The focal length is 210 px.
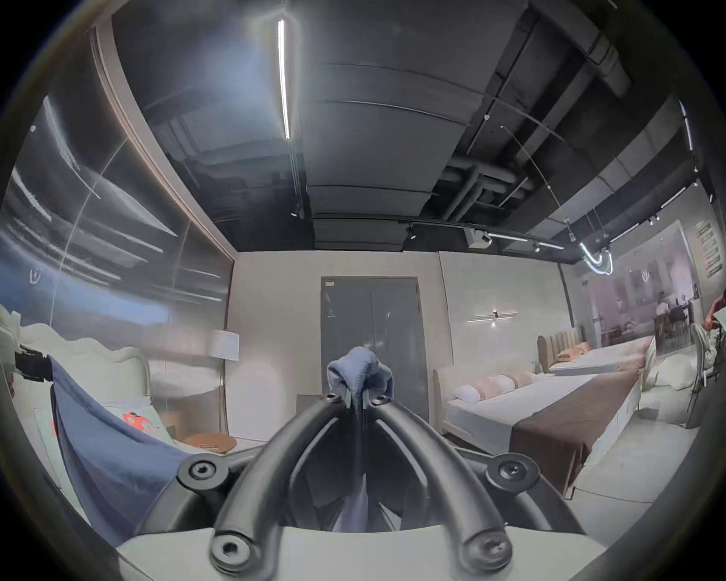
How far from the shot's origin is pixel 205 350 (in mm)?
2036

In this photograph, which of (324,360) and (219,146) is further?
(324,360)

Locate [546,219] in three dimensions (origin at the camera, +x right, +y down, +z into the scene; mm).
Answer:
(2972, -1165, 2528)

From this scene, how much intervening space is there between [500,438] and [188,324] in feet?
10.45

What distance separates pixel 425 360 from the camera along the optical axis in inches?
112.30

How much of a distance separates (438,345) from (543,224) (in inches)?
106.80

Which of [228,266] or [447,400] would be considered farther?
[228,266]

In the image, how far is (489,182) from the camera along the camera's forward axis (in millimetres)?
2696

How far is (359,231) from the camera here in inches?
109.49

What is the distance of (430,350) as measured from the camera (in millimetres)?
2902

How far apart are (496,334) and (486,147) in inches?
121.75

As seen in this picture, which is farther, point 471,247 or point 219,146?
point 471,247

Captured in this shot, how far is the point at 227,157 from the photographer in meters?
2.06

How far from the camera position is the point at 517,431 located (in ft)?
3.77

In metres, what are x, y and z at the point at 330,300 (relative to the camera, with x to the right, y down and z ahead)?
(-0.453, 0.126, 2.944)

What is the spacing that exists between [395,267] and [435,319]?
0.98m

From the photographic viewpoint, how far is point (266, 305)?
2806mm

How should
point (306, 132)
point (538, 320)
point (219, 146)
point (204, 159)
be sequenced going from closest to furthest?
point (306, 132) < point (219, 146) < point (204, 159) < point (538, 320)

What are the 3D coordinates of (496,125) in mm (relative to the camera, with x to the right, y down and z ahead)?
(2009, -2501, 2169)

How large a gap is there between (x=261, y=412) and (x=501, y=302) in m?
4.09

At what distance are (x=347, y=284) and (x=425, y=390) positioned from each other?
1877 millimetres

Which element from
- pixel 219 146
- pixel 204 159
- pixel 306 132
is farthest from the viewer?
pixel 204 159

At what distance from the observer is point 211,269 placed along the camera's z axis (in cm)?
230.6
